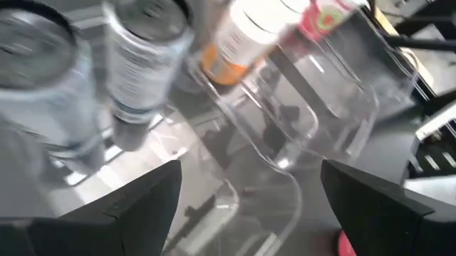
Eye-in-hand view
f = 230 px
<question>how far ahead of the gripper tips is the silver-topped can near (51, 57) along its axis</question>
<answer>1.2 in</answer>
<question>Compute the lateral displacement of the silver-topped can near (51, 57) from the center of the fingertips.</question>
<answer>4.1 in left</answer>
